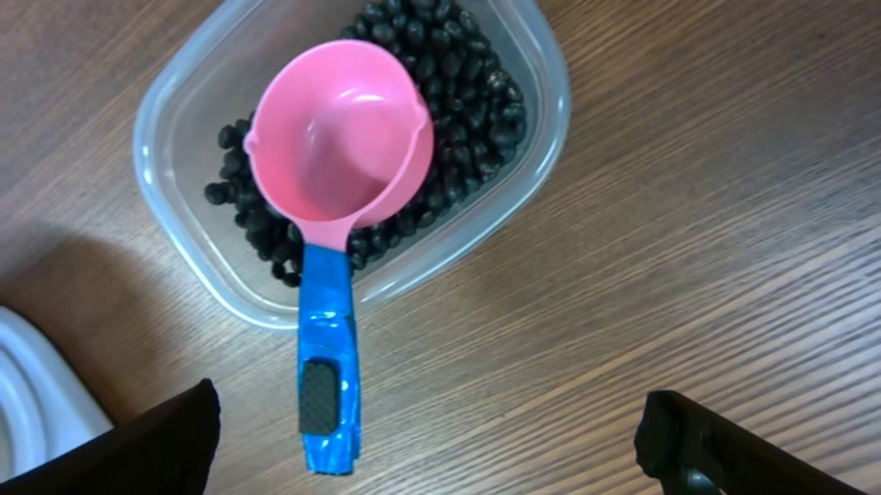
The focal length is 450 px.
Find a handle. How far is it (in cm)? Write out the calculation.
Position in the image: (328, 385)
Opposite edges: (297, 359), (357, 358)
Apparent size = √((357 - 297)² + (359 - 358)²) = 60 px
Real size ≈ 2.2 cm
Depth = focal length × real size / apparent size = 450 × 2.2 / 60 = 16.5 cm
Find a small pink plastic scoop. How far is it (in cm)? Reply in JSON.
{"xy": [340, 136], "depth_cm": 20.0}
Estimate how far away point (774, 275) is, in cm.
21.1
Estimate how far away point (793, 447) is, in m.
0.224
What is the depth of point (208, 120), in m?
0.188
